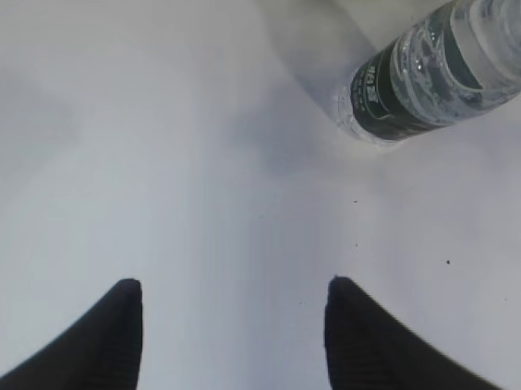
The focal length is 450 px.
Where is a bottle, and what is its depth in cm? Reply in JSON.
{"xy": [452, 68], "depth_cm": 21.7}
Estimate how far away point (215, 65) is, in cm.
32.5
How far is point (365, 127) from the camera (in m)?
0.305
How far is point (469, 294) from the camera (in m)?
0.345
